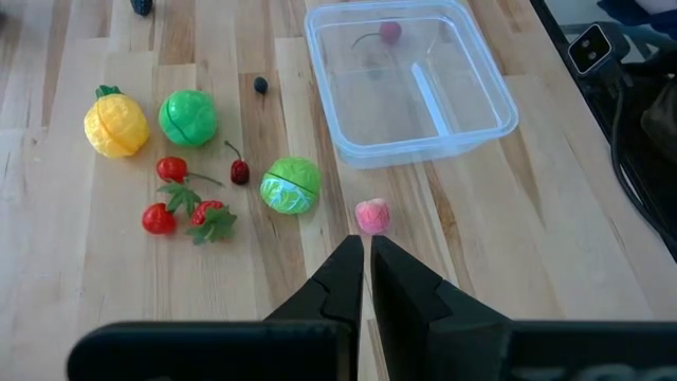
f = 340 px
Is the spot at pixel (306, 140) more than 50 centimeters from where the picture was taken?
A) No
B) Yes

A)

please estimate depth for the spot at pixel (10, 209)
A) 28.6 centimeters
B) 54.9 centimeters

A)

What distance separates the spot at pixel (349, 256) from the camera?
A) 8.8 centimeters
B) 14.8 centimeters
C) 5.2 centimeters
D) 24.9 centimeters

A)

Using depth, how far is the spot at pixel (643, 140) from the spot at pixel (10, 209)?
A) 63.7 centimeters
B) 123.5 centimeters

A)

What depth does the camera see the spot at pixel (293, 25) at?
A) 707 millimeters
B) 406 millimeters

B)

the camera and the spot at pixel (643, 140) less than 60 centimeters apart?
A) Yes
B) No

A)

